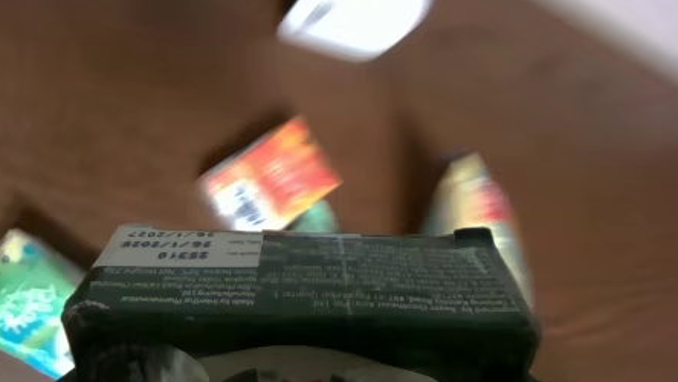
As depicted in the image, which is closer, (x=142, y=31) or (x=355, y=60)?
(x=142, y=31)

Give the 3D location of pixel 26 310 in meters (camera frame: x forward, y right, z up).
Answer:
(0.218, -0.148, -0.057)

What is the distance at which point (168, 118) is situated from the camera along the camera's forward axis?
300 millimetres

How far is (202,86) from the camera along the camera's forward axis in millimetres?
315

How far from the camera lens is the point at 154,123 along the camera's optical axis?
295mm

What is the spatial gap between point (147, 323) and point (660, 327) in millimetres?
687

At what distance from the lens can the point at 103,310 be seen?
62 millimetres

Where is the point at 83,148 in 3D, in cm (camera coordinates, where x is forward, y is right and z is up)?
(27.0, -14.7, 2.4)

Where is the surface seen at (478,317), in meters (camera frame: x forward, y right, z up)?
(0.068, 0.018, -0.017)

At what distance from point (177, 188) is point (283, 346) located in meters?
0.254

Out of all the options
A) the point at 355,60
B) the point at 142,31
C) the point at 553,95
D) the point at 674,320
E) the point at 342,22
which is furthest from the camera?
the point at 674,320

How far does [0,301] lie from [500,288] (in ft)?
0.758

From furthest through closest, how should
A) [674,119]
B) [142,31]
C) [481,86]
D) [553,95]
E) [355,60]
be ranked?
[674,119]
[553,95]
[481,86]
[355,60]
[142,31]

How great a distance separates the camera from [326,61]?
37.4 centimetres

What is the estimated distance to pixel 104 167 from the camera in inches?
10.84

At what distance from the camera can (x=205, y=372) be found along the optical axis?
0.213 ft

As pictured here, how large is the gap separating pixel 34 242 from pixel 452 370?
0.757 ft

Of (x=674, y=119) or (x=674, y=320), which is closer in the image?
(x=674, y=320)

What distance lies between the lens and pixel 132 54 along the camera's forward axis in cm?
29.1

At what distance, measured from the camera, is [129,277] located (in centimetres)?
6.8

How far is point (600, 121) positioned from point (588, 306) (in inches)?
8.07

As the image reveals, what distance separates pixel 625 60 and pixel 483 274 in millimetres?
658

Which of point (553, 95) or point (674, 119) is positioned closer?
point (553, 95)
